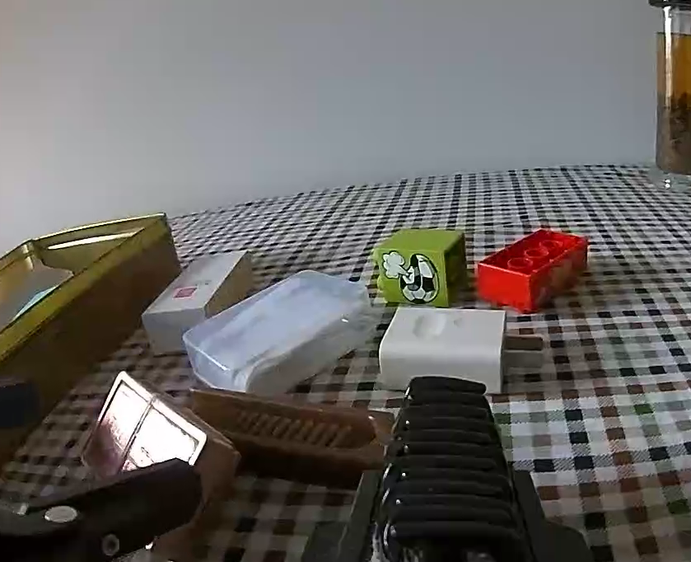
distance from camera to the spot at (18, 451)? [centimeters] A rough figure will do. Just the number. 21
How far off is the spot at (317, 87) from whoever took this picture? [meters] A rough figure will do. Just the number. 0.52
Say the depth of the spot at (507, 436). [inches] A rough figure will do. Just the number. 6
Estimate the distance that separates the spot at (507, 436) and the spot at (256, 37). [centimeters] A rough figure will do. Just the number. 50
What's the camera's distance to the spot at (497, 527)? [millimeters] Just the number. 73
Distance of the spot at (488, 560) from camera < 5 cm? no
